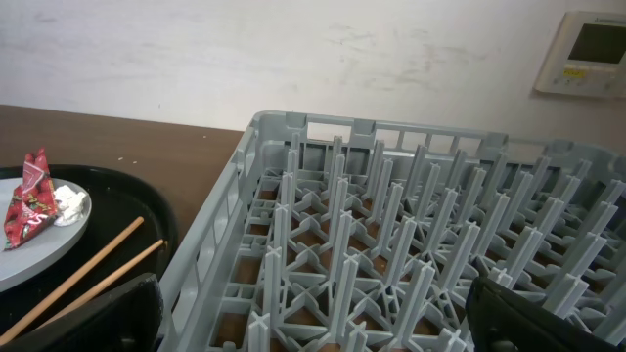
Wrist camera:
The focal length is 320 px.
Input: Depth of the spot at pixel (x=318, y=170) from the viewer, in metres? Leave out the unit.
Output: 0.479
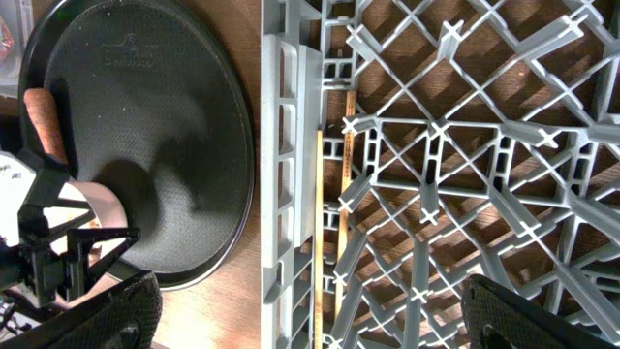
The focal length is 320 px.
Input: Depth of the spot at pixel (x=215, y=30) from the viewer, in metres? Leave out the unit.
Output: 0.322
